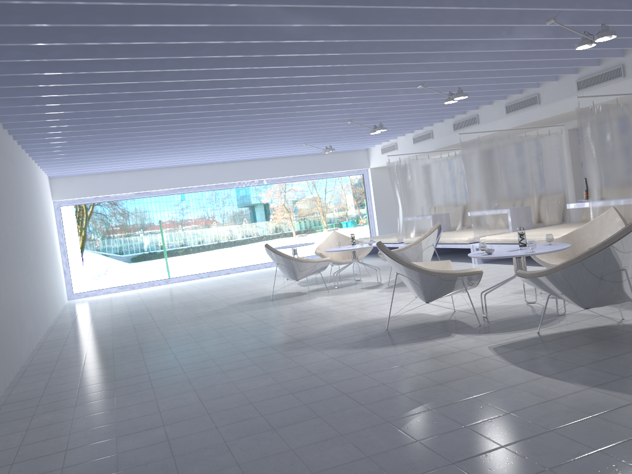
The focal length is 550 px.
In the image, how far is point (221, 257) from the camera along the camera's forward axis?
13701mm

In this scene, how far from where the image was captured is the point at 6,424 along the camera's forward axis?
11.3ft

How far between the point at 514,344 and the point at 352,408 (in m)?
1.42

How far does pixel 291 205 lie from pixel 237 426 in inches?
458

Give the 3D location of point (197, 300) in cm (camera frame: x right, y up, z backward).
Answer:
(-179, -97, -827)

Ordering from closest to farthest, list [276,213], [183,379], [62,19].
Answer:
[62,19] < [183,379] < [276,213]

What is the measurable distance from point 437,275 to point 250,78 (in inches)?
105

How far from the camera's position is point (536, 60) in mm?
6169

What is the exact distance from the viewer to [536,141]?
870 centimetres

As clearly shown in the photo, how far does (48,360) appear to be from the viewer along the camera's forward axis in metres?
5.24

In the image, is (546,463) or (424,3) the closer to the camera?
(546,463)

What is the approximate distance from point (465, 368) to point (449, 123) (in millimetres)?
7453

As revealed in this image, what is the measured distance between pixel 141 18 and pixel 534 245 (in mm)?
3320

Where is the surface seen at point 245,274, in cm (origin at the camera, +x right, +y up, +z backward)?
(-147, -79, -1146)

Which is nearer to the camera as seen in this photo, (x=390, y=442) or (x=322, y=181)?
(x=390, y=442)

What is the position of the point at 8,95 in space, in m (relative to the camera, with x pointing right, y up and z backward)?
(-2.76, 1.26, -4.90)

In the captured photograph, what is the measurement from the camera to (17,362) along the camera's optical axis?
4.97m

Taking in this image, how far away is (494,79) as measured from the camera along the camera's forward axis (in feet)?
23.7

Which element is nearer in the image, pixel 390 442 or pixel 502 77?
pixel 390 442

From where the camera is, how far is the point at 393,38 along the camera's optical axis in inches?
185

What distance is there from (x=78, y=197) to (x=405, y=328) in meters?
8.51

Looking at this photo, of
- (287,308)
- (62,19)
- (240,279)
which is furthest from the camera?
(240,279)

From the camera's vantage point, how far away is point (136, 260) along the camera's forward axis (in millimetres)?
12985
